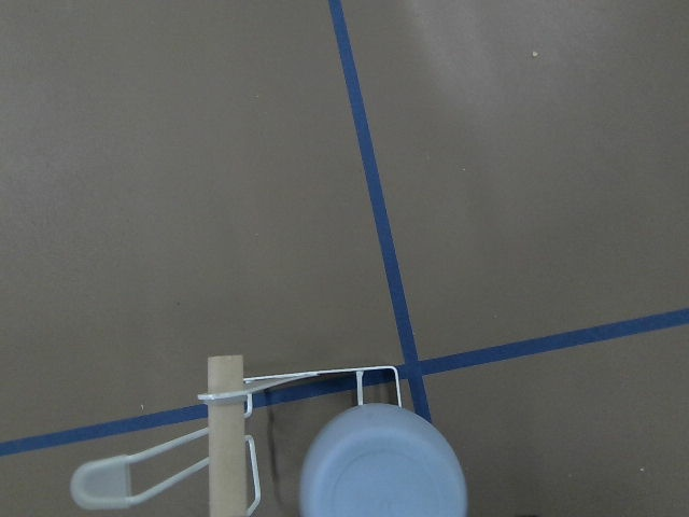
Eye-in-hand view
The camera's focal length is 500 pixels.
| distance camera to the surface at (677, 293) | 34 cm. |
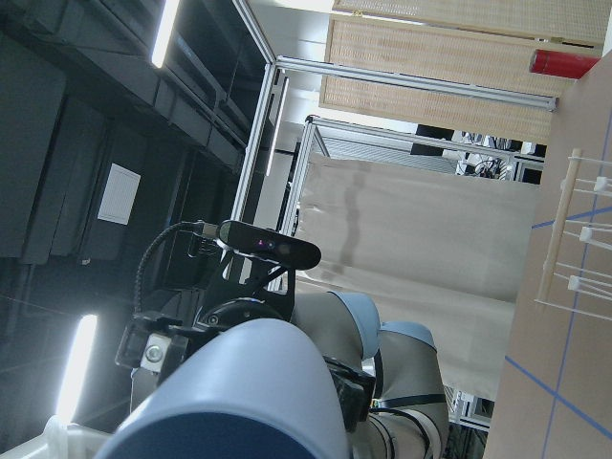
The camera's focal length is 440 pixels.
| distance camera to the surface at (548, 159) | 132 cm. |
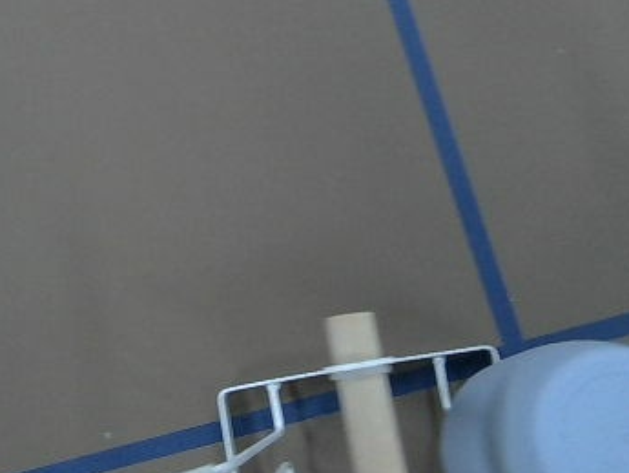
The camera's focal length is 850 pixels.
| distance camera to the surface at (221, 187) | 43 cm. |
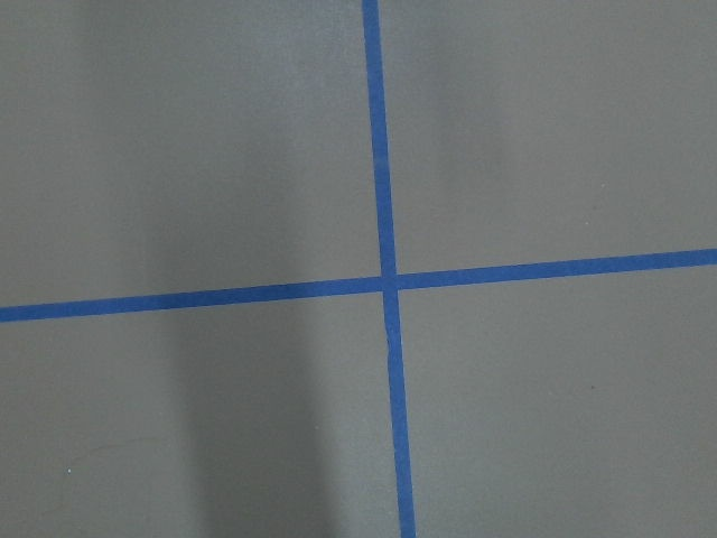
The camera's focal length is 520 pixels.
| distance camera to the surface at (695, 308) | 33 cm. |
